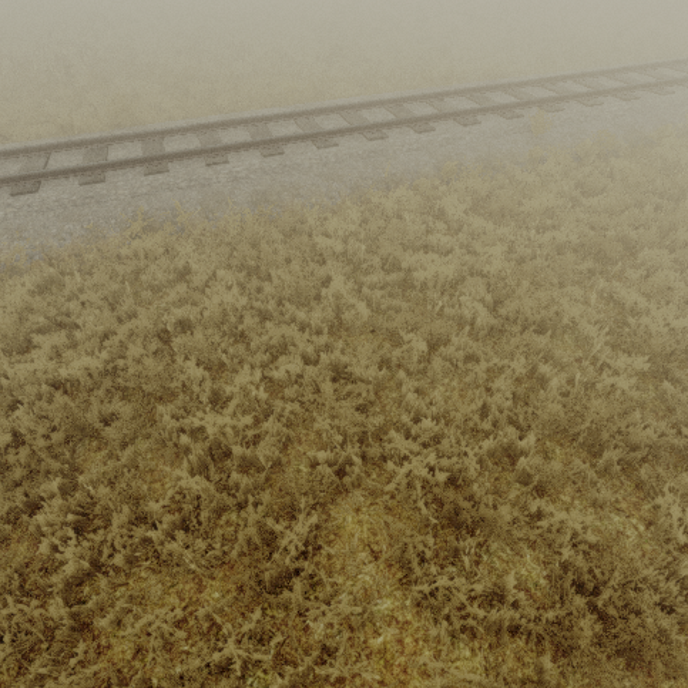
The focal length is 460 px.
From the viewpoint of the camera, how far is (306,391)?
537 cm

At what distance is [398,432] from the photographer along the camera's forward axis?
5.45 m

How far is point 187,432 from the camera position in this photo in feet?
17.5

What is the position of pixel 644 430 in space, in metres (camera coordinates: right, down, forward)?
(3.24, 0.93, 4.93)

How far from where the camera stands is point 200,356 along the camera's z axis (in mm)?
6023

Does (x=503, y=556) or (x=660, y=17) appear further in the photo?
(x=660, y=17)

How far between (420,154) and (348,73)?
780 centimetres

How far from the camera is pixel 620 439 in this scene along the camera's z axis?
4.95 m

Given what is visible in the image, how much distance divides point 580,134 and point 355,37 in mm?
13042

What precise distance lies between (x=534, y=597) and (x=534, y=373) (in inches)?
110

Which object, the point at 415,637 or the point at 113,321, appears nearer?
the point at 415,637

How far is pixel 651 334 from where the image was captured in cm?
611

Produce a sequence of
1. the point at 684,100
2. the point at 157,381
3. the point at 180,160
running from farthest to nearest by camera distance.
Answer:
the point at 684,100, the point at 180,160, the point at 157,381

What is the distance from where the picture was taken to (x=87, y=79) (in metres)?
14.9

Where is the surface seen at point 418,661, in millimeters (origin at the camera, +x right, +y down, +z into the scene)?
(617, 2635, 3892)

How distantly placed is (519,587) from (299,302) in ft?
15.5

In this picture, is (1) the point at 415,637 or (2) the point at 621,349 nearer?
(1) the point at 415,637

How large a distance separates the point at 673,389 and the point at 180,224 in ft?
26.5

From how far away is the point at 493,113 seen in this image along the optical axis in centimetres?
1125

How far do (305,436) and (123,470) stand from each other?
6.65 ft

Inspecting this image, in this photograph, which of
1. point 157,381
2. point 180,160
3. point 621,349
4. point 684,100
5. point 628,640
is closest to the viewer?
point 628,640

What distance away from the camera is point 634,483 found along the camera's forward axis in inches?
195

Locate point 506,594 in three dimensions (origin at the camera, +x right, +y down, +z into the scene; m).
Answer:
(1.43, 2.19, 4.08)
